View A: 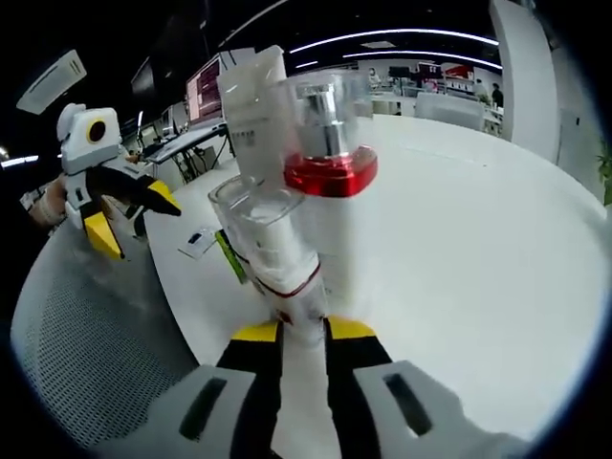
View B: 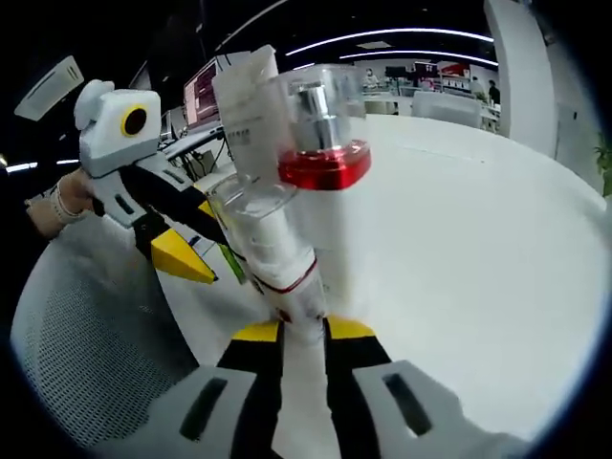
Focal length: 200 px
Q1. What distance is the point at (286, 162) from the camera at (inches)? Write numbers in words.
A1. Three inches

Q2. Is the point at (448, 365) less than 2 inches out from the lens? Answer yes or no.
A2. No

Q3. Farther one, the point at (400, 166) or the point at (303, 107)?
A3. The point at (400, 166)

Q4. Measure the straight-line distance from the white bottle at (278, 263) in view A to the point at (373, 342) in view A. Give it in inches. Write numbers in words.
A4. Two inches

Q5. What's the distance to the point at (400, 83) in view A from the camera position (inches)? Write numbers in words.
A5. One hundred thirty-five inches

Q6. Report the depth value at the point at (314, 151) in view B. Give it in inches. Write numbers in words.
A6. Three inches

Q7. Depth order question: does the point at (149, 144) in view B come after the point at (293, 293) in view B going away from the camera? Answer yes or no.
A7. Yes

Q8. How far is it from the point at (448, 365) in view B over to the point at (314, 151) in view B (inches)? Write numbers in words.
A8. Seven inches

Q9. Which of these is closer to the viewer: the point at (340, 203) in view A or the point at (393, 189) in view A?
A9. The point at (340, 203) in view A

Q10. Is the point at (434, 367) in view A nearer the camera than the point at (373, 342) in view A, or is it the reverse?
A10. The point at (373, 342) in view A

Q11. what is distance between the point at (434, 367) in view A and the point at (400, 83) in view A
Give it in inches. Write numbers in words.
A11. Two hundred nine inches

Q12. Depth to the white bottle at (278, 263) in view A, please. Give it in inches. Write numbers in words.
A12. Three inches

